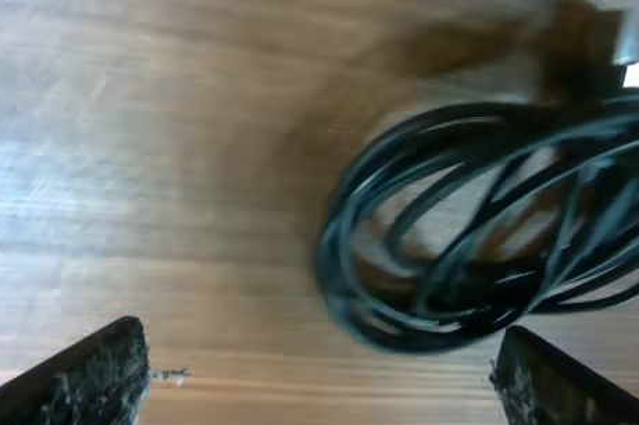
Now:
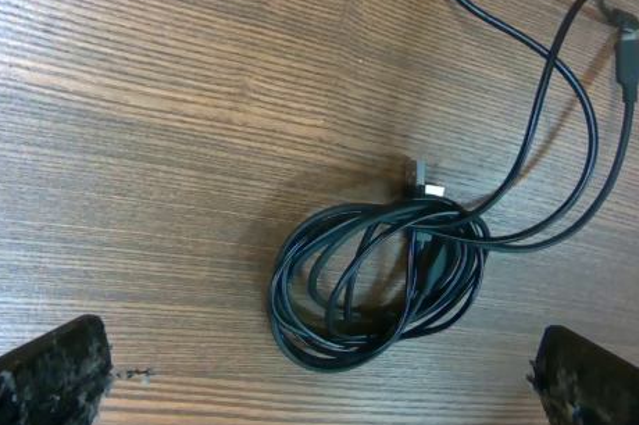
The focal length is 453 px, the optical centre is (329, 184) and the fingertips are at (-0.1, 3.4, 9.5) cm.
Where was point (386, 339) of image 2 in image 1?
[508, 315]
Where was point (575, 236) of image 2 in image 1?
out of view
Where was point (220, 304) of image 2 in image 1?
[242, 261]
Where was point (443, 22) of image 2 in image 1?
out of view
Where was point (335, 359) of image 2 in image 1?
[420, 338]
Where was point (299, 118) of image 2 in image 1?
out of view
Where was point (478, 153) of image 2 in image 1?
out of view
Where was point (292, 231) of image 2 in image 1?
[359, 151]
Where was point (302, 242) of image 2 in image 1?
[380, 174]
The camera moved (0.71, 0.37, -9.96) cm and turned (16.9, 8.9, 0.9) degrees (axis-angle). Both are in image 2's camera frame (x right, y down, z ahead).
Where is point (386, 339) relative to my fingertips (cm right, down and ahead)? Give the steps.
In image 1: (508, 315)
Lens distortion: small
With the camera's turn undone = (508, 315) rotated by (-16.9, -8.9, -0.9) degrees = (452, 464)
Shift in y = 464 - 339 = 125 px
Pixels from centre = 464 - 184 = 280 px
Depth = (focal length · move down - pixels from centre · move ahead) / shift = (453 · 0.37 - 280 · (-9.96)) / 125 = (167.61 - (-2788.8)) / 125 = 2956.41 / 125 = 23.7 cm
Right of the camera = (x - centre x) · depth / focal length = (386 - 329) · 23.7 / 453 = 3.0 cm
Down from the camera = (y - centre y) · depth / focal length = (339 - 184) · 23.7 / 453 = 8.1 cm
From the fingertips = (right, down, depth) - fingertips = (3.0, 8.1, 23.7) - (-0.1, 3.4, 9.5) = (3.1, 4.7, 14.2) cm
Is that point where the fingertips would close? no
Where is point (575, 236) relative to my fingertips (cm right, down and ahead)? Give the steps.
In image 1: out of view, so can't triangulate
Estimated depth ≈ 27.3 cm
Right of the camera ≈ 15.0 cm
Down from the camera ≈ 3.2 cm
From the fingertips = (right, down, depth) - fingertips = (15.0, 3.2, 27.3) - (-0.1, 3.4, 9.5) = (15.1, -0.2, 17.8) cm
Is that point where the fingertips would close? no
